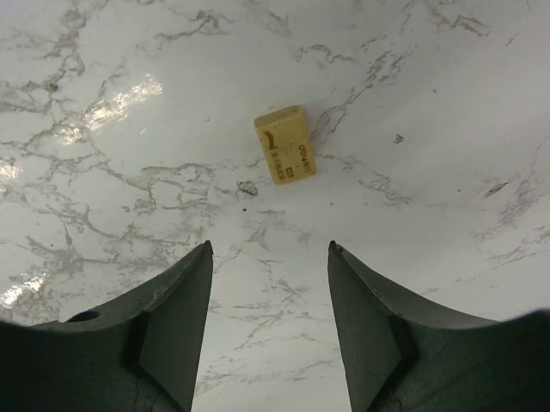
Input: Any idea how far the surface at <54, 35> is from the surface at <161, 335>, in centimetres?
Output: It comes to 11.9 cm.
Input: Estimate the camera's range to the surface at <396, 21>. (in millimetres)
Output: I'd estimate 140 mm.
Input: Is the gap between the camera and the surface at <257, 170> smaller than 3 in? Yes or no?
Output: no
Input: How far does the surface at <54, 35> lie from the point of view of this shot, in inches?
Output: 4.9 in from the camera.
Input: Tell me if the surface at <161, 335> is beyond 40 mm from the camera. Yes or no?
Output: yes
